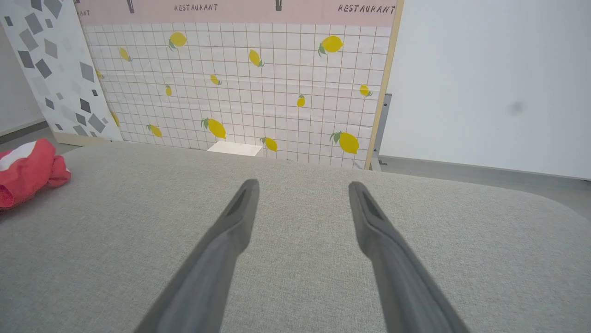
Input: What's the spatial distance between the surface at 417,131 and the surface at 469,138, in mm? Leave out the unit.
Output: 221
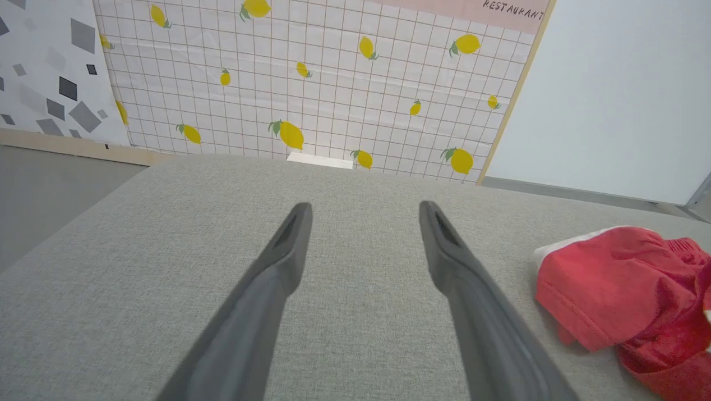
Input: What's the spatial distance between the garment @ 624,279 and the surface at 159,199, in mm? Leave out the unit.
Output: 479
